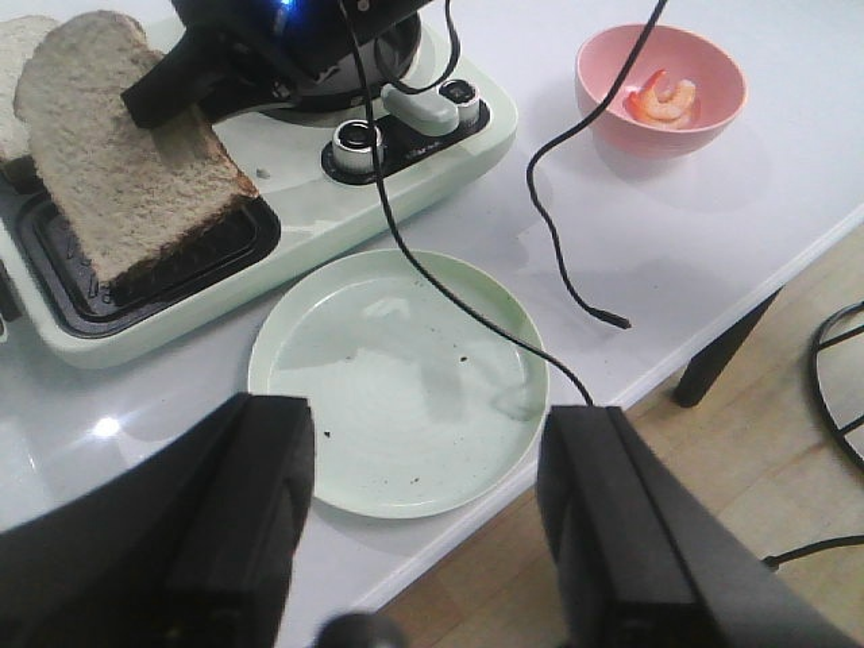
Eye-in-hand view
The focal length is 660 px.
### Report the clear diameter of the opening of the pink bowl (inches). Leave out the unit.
5.0

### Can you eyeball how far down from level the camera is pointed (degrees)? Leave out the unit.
59

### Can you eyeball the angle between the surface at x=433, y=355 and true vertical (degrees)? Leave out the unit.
89

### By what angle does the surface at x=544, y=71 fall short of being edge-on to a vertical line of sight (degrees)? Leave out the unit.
90

